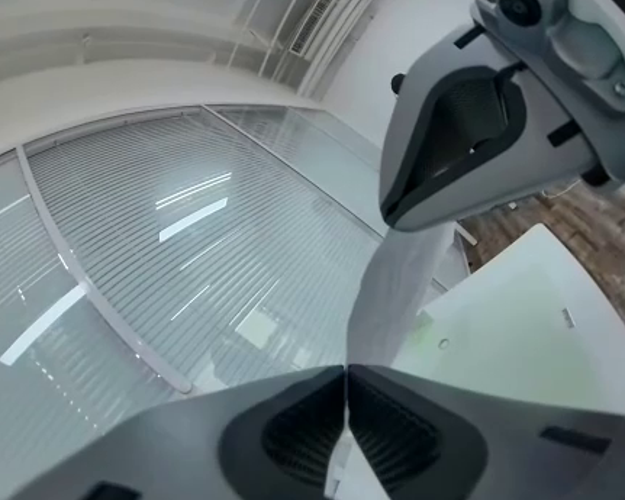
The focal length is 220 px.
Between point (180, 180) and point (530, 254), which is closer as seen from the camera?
point (530, 254)

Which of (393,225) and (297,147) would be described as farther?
(297,147)

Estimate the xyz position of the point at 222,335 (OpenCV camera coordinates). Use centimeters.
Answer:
(-21.3, 19.6, 47.9)

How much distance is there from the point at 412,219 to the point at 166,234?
2.137ft

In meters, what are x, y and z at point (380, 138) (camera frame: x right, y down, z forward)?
(0.817, -1.412, 2.490)

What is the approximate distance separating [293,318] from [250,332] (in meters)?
0.13

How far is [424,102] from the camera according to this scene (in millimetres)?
92

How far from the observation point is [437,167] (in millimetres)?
112

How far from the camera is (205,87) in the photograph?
1.30 metres

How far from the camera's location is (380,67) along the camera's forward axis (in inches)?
83.00

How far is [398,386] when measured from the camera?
7.6cm

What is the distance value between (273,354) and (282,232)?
43.3cm

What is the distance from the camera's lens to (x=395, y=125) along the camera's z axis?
0.11 m

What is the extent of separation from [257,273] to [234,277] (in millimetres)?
72

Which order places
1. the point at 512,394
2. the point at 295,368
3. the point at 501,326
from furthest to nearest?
the point at 295,368, the point at 501,326, the point at 512,394

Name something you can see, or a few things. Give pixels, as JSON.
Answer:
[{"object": "sheet", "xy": [389, 303]}]

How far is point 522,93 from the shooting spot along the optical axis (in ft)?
0.17

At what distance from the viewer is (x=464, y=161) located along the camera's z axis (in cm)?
7.9
